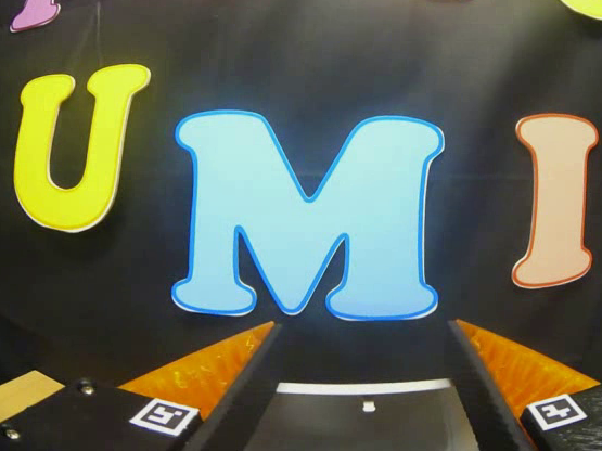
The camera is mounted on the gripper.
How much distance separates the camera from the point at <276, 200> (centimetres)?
About 43.3 cm from the camera.
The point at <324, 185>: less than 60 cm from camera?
yes
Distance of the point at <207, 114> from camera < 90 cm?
yes
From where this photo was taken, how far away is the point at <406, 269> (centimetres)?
Depth: 41.7 cm.
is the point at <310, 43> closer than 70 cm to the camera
yes
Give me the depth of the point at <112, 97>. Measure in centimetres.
Somewhere near 44.9 cm.
